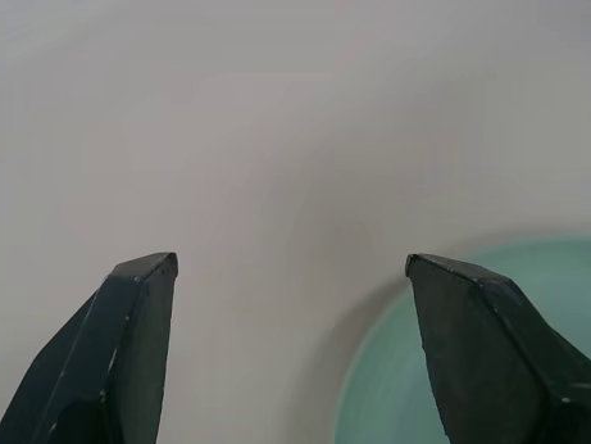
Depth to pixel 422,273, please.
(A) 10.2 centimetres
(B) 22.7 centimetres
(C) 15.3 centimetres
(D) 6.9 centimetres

A

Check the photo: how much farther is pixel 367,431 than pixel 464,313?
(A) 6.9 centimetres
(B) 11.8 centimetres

B

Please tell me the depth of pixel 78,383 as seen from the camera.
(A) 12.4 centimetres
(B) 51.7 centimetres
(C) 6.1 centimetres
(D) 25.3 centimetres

C

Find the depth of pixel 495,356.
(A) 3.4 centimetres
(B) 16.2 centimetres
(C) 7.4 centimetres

C

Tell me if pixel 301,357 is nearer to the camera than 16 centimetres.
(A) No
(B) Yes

A

